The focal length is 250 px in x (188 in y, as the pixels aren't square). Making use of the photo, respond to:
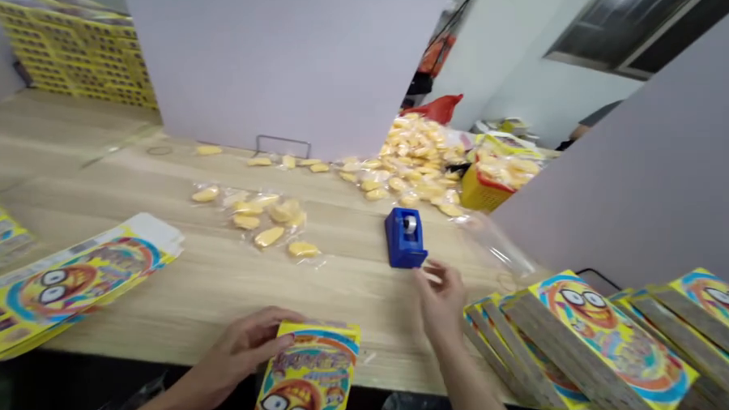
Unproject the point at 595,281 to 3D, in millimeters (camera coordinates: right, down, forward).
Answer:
(446, 190, 530)

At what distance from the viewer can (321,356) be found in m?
0.331

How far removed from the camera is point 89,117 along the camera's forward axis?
26.18 inches

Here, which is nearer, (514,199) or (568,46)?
(514,199)

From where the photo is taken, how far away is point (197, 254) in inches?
17.17

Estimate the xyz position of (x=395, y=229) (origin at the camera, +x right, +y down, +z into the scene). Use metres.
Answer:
(0.063, 0.064, 0.534)

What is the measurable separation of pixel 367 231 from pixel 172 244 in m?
0.364

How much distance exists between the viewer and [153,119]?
725mm

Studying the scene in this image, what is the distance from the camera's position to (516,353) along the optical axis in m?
0.386

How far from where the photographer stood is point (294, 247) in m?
0.476

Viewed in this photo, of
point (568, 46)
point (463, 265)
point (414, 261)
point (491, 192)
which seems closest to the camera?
point (414, 261)

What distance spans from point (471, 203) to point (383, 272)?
1.211ft

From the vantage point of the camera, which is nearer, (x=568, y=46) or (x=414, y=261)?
(x=414, y=261)

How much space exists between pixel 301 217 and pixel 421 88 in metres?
1.553

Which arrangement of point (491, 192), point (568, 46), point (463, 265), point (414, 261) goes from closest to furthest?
point (414, 261), point (463, 265), point (491, 192), point (568, 46)

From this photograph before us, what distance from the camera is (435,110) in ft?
3.951

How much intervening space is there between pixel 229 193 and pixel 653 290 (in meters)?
0.708

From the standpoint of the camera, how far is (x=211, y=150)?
0.670 m

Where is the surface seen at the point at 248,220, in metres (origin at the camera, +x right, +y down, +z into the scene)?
(-0.228, 0.038, 0.497)

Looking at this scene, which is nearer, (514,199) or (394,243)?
(394,243)

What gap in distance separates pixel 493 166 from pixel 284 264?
0.554 metres

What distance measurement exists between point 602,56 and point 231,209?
2858 mm

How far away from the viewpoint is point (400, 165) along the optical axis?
0.750 metres
